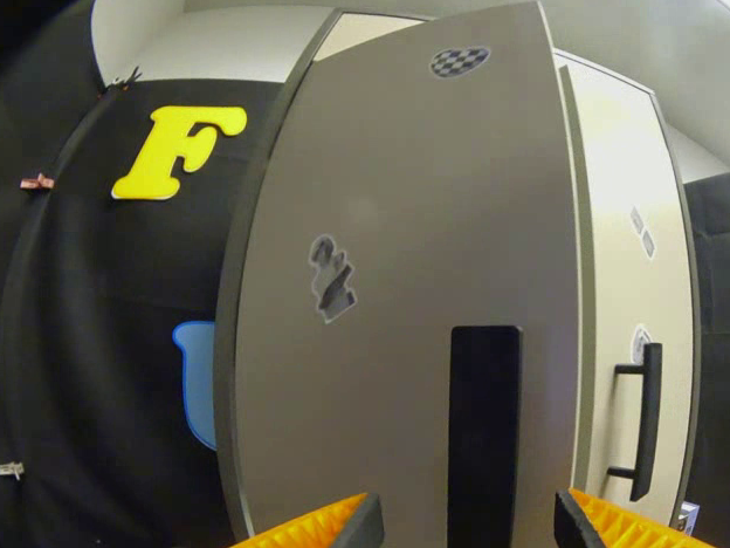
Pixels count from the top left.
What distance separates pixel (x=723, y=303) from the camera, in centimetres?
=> Looks like 77.4 centimetres.
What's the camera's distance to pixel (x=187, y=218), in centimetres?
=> The depth is 76.5 centimetres.
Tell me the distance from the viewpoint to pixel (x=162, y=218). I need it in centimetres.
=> Somewhere near 74.9 centimetres.
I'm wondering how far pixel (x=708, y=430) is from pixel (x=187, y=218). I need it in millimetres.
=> About 1612 millimetres, straight-line.
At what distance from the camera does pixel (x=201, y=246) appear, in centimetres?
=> Around 76.2 centimetres.
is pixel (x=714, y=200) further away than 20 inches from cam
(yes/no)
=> Yes
